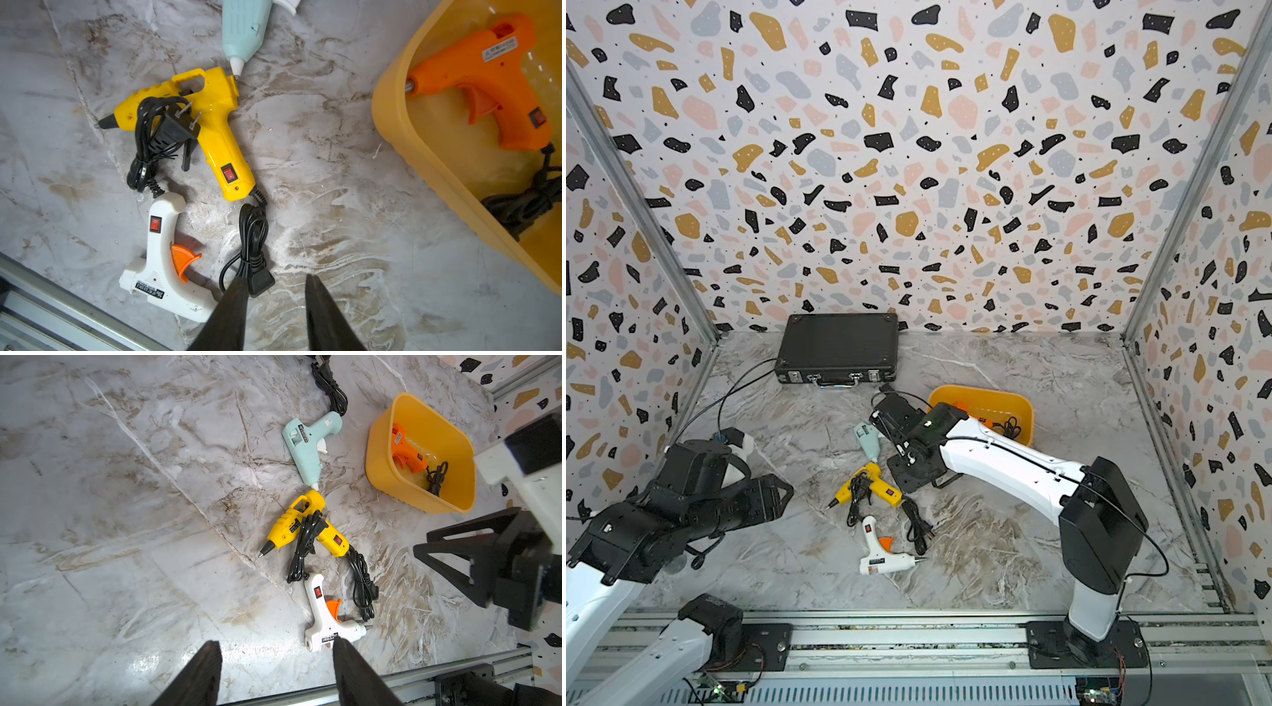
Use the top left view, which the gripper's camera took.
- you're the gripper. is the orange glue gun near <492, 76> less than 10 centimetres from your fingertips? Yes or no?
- no
